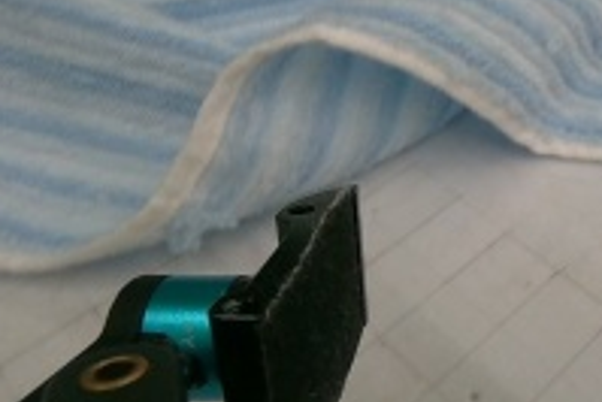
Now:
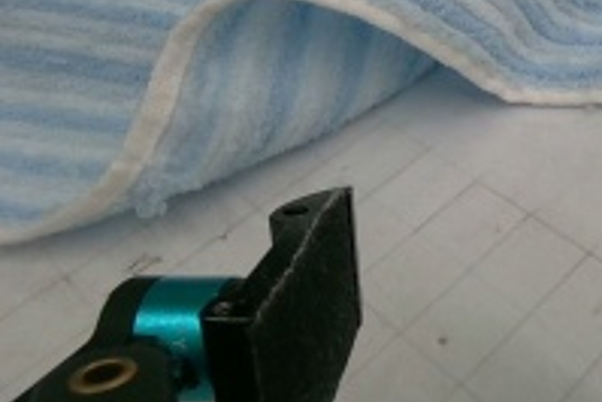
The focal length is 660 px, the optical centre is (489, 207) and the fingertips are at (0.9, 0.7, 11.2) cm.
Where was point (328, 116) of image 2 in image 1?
[361, 157]
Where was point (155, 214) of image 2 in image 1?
[188, 250]
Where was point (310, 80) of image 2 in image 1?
[347, 122]
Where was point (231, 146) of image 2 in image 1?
[268, 185]
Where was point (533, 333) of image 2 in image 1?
[563, 394]
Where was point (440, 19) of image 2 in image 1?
[483, 75]
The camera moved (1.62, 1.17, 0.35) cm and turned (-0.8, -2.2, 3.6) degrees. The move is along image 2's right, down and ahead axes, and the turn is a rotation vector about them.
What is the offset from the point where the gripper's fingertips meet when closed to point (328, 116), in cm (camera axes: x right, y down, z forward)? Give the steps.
In image 1: (361, 157)
Lens distortion: small
Corrected for the turn = (361, 157) rotated by (0.8, 2.2, -3.6) degrees = (384, 155)
Parallax in x = 384 - 328 = 56 px
Pixels from centre = 384 - 489 = -105 px
Depth = (focal length * move right - pixels from centre * move ahead) / parallax = (660 * 1.62 - (-105) * 0.35) / 56 = (1069.2 - (-36.75)) / 56 = 1105.95 / 56 = 19.7 cm
Right of the camera = (x - centre x) * depth / focal length = (328 - 489) * 19.7 / 660 = -4.8 cm
Down from the camera = (y - centre y) * depth / focal length = (116 - 207) * 19.7 / 660 = -2.7 cm
Offset = (right, down, depth) - fingertips = (-4.8, -2.7, 19.7) - (0.9, 0.7, 11.2) = (-5.7, -3.4, 8.5) cm
Would the fingertips close on that exact spot? no
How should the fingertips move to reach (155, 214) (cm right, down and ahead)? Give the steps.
In image 1: (188, 250)
Lens distortion: small
Corrected for the turn = (188, 250) rotated by (0.8, 2.2, -3.6) degrees = (221, 258)
Parallax in x = 221 - 155 = 66 px
Pixels from centre = 221 - 489 = -268 px
Depth = (focal length * move right - pixels from centre * move ahead) / parallax = (660 * 1.62 - (-268) * 0.35) / 66 = (1069.2 - (-93.8)) / 66 = 1163 / 66 = 17.6 cm
Right of the camera = (x - centre x) * depth / focal length = (155 - 489) * 17.6 / 660 = -8.9 cm
Down from the camera = (y - centre y) * depth / focal length = (214 - 207) * 17.6 / 660 = 0.2 cm
Offset = (right, down, depth) - fingertips = (-8.9, 0.2, 17.6) - (0.9, 0.7, 11.2) = (-9.8, -0.5, 6.4) cm
Would the fingertips close on that exact spot? no
